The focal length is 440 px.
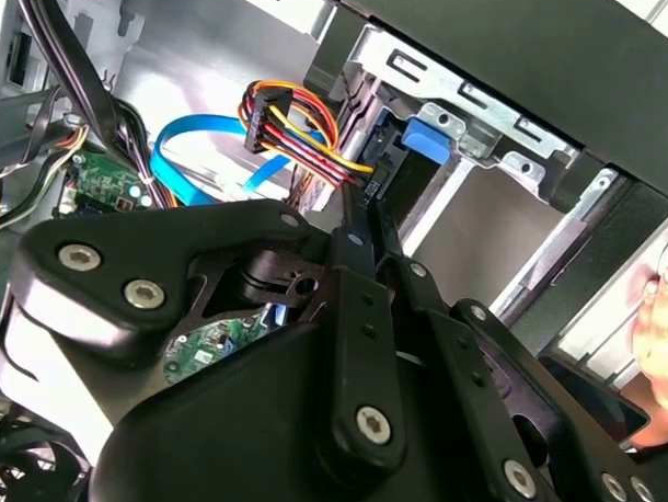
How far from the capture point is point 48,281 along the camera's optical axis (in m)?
0.065

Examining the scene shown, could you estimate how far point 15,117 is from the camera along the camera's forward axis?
8.34 inches

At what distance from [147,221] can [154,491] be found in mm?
52

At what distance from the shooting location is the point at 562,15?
119 mm

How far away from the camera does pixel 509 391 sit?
0.109 meters

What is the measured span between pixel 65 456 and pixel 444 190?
353 mm

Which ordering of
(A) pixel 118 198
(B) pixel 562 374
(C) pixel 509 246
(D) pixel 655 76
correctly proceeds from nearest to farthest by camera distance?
(D) pixel 655 76 → (C) pixel 509 246 → (A) pixel 118 198 → (B) pixel 562 374

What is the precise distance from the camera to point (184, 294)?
0.077 m

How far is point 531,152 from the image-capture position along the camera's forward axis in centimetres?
15.1

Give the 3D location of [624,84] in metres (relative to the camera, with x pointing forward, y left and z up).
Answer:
(0.128, -0.087, 0.049)

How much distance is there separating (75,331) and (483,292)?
19.0cm

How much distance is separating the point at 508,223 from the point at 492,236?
1.4 cm

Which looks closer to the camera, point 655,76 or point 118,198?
point 655,76

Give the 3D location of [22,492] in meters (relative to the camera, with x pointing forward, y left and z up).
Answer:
(0.302, 0.219, -0.170)

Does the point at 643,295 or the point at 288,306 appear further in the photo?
the point at 643,295

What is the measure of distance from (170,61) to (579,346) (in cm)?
41.1

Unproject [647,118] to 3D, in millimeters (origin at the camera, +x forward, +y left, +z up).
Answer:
(133, -97, 41)

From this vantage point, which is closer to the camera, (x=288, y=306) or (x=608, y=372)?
(x=288, y=306)

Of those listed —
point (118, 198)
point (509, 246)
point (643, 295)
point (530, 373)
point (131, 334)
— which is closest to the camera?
point (131, 334)

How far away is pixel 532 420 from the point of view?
102 mm

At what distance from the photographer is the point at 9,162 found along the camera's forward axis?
0.219 m

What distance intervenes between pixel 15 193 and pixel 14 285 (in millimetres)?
304

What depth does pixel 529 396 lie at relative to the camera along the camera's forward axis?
10.4 centimetres
